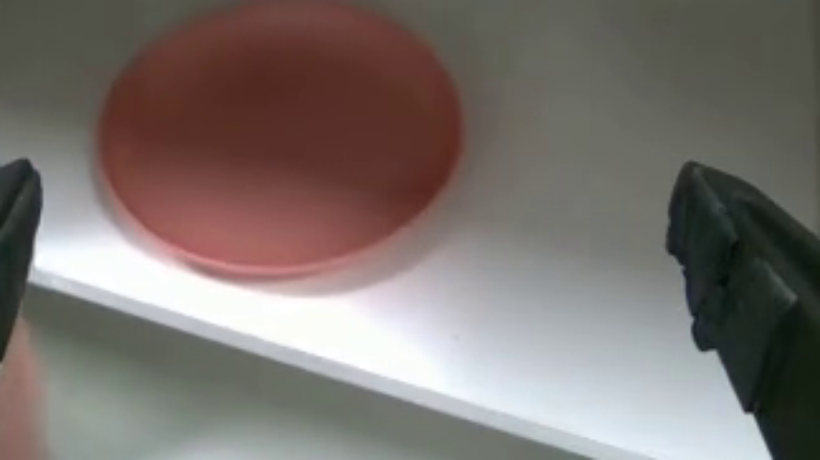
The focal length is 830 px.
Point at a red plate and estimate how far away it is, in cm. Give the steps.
Pixel: (282, 130)
Opposite edges: (124, 211), (434, 57)
Apparent size = √((434 − 124)² + (211 − 57)²) = 346 px
Physical size ≈ 15.6 cm
Depth = focal length × physical size / apparent size = 830 × 15.6 / 346 = 37.4 cm
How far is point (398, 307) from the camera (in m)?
0.334
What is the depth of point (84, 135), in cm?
39.1
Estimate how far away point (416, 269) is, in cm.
34.2
